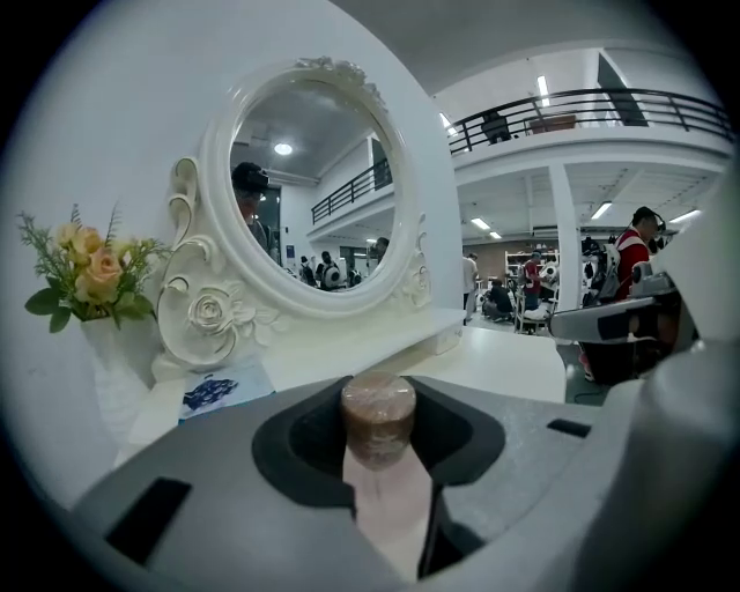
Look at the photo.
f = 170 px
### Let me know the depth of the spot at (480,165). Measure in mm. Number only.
2029

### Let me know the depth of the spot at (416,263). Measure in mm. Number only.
517

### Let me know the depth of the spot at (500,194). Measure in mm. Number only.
2603

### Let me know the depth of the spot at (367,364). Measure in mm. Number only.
255

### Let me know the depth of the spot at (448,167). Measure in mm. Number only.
766

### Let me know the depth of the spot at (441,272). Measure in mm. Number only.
666

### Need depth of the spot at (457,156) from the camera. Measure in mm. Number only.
2187

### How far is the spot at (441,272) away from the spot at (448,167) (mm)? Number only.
611

